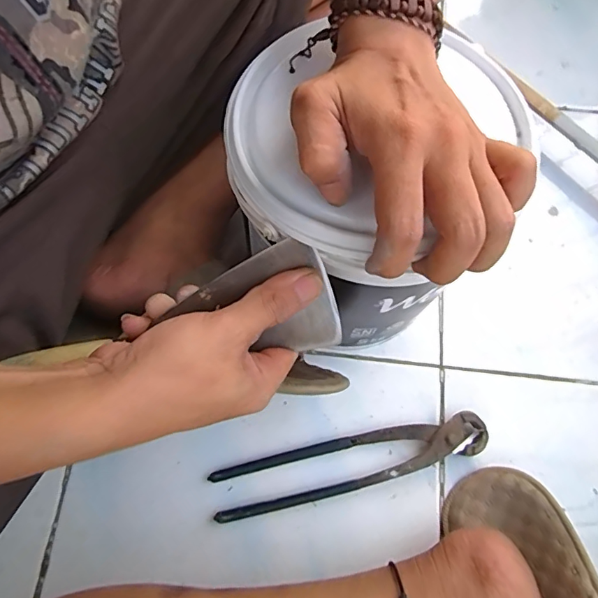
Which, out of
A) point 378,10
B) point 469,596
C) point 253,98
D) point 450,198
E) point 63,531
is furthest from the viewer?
point 63,531

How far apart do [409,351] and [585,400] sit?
158mm

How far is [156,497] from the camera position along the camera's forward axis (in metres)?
0.381

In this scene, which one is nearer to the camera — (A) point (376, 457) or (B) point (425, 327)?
(A) point (376, 457)

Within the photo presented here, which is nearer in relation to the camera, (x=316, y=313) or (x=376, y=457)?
(x=316, y=313)

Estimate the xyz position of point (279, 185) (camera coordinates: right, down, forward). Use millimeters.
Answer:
(-10, -61, 255)

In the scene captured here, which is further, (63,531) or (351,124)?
(63,531)

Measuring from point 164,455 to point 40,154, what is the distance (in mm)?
244

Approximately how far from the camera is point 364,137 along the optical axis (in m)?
0.211

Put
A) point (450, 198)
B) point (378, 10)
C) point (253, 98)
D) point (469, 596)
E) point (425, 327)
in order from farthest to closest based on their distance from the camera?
point (425, 327), point (469, 596), point (253, 98), point (378, 10), point (450, 198)

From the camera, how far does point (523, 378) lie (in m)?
0.420

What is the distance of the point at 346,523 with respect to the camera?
0.381 m

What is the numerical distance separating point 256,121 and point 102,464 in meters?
0.294

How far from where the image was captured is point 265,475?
38.4cm

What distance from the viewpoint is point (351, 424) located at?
1.312 ft

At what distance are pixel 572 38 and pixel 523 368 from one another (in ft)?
1.367

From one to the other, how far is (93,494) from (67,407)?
0.730ft

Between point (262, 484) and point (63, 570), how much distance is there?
0.522 ft

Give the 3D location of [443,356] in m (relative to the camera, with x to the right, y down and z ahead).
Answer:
(0.129, 0.051, 0.425)

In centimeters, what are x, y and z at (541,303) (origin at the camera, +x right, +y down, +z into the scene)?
(22.5, 0.4, 44.4)

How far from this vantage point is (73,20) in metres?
0.266

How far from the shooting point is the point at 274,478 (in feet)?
1.258

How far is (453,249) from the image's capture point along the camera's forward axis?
208 mm
